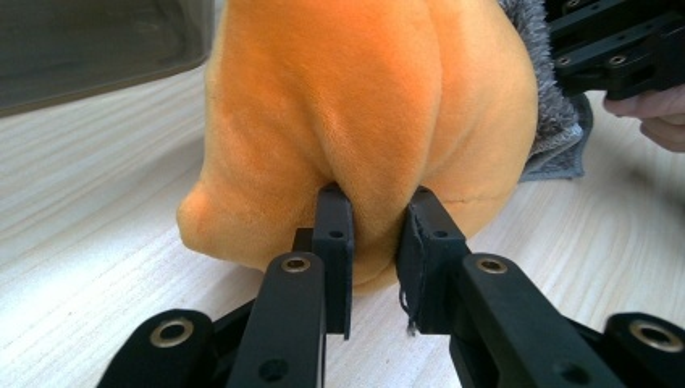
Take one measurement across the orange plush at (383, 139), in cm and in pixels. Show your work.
Real size ≈ 10.6 cm
Endpoints: (207, 102), (521, 168)
Apparent size = sqrt((521 - 207)^2 + (168 - 102)^2) = 321 px
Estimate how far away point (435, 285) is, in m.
0.08
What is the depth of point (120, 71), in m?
0.20
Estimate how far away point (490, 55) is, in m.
0.09
